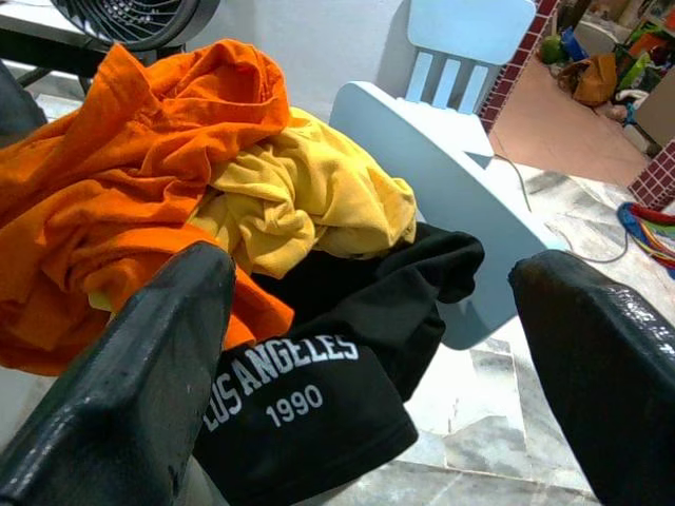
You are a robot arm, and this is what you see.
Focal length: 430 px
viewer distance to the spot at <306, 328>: 32 cm.
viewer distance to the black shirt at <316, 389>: 30 cm.
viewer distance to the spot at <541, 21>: 131 cm.
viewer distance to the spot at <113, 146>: 27 cm.
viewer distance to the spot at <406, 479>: 87 cm.
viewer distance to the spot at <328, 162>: 33 cm.
